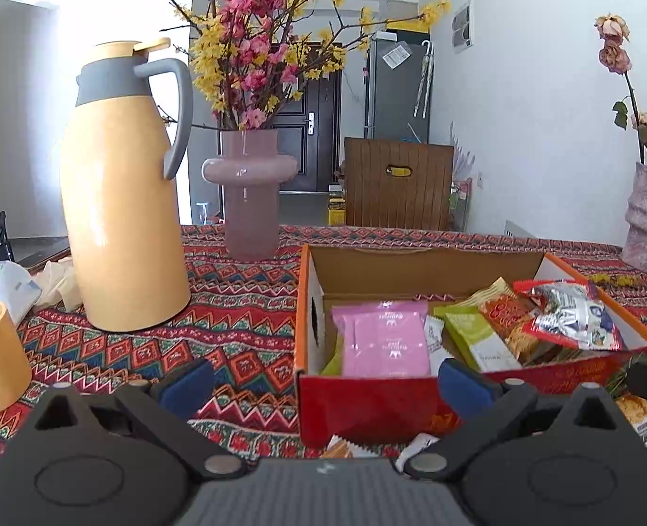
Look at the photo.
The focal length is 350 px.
the surface at (595, 73) camera distance:
0.79 m
the surface at (439, 107) / the surface at (420, 339) distance:
2.83 m
nearer the camera, the surface at (439, 107) or the surface at (496, 45):
the surface at (496, 45)
